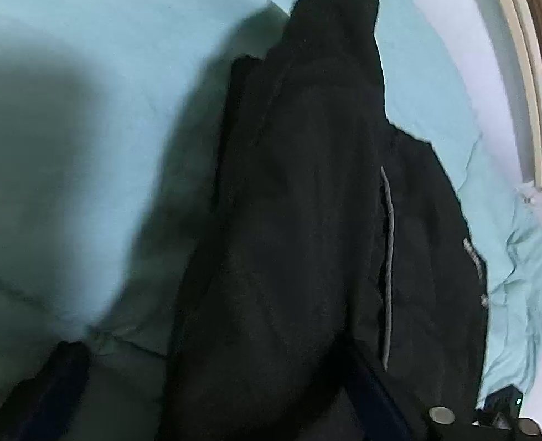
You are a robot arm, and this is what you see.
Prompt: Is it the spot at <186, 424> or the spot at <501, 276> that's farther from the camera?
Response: the spot at <501, 276>

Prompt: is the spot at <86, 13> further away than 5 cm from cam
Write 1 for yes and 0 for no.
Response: 1

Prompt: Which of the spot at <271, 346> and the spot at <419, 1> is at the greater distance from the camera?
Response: the spot at <419, 1>

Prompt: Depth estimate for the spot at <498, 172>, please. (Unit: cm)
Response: 68.0 cm

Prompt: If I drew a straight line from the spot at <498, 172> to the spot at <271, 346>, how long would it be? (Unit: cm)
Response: 82.0 cm

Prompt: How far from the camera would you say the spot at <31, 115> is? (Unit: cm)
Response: 8.8 cm

